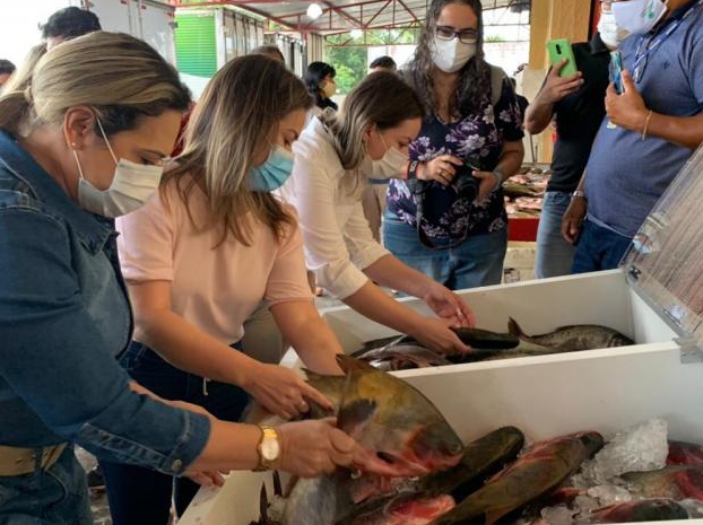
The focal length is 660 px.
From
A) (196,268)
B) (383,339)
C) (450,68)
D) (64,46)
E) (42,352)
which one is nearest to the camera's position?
(42,352)

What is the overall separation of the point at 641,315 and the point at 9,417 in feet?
5.84

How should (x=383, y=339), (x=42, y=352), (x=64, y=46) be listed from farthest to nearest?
(x=383, y=339) > (x=64, y=46) > (x=42, y=352)

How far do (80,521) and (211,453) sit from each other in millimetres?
495

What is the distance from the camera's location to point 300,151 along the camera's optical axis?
2.10 meters

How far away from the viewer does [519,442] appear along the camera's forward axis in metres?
1.49

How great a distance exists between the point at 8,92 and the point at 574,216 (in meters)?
2.28

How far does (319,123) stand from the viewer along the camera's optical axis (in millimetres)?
2141

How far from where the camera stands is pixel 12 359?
0.89m

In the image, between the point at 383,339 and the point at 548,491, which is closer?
the point at 548,491

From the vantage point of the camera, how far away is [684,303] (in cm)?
175

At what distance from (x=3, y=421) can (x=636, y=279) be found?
186cm

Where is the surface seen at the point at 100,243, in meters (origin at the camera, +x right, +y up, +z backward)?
(-0.43, 0.03, -1.11)

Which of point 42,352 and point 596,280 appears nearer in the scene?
point 42,352

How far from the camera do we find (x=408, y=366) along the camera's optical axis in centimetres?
189

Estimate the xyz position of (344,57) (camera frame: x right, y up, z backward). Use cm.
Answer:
(-32, 881, -2848)

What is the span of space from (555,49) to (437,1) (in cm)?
56

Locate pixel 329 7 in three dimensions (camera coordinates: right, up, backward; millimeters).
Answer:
(-618, 7086, -18466)

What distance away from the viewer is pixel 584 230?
2.66m

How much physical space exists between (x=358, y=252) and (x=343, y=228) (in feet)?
0.46

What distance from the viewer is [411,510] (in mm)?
1208

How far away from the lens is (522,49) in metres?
21.4

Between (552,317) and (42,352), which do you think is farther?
(552,317)
